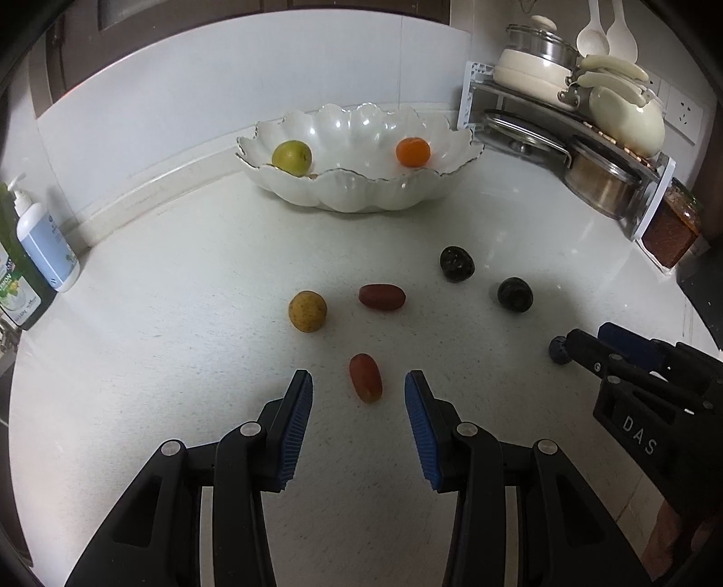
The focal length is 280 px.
For the yellow-brown fruit located at (307, 311), the width is 25 mm.
The depth at the orange fruit located at (413, 151) is 308 mm.
Between the red grape located at (364, 376) and the white scalloped bowl located at (362, 194), the distance is 145 mm.
In this image, the depth of the green fruit located at (292, 156) is roughly 279 mm.
